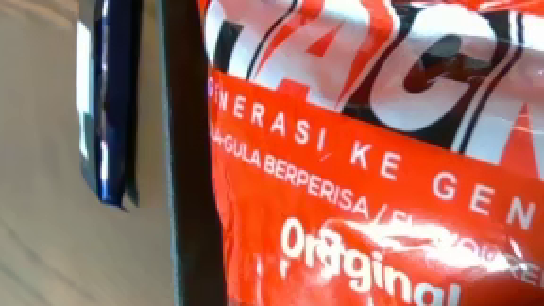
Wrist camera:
point (282, 118) depth (from camera)	4.7 in.
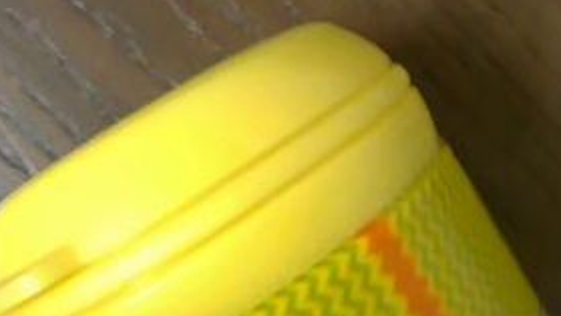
the tube at (276, 278) depth (from camera)	2.3 in.
